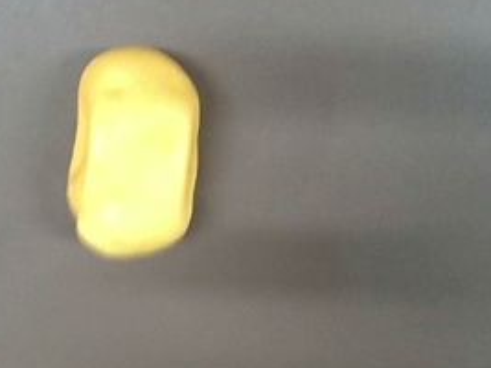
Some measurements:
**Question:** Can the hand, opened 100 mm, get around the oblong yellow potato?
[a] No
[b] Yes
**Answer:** b

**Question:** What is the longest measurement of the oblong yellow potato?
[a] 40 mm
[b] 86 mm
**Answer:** b

